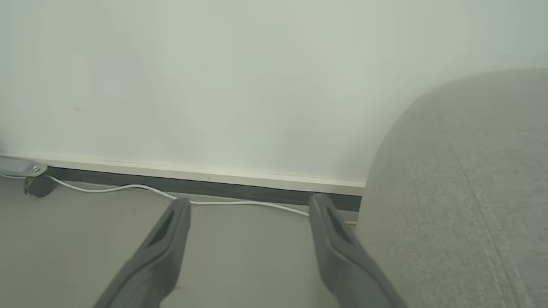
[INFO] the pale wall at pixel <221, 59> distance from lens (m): 0.486
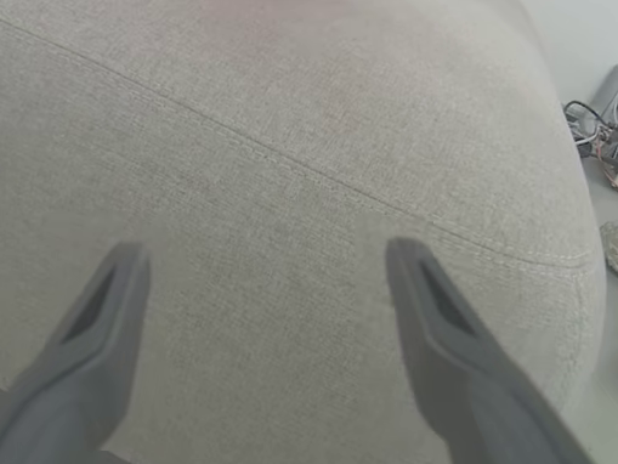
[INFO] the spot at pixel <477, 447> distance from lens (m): 0.080
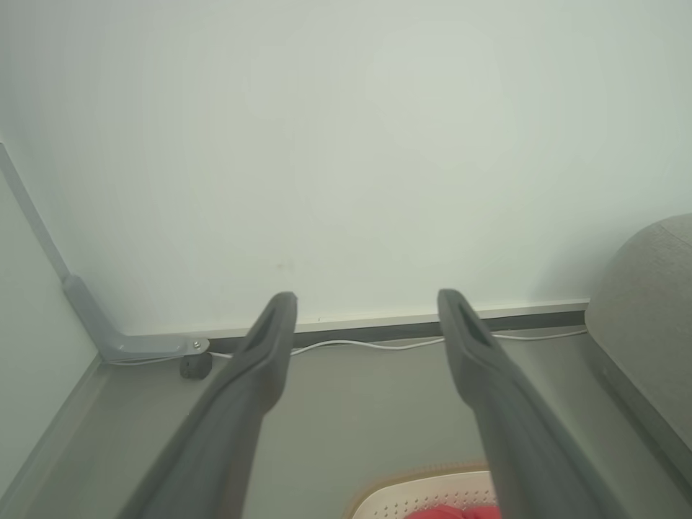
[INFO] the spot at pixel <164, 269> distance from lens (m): 0.697
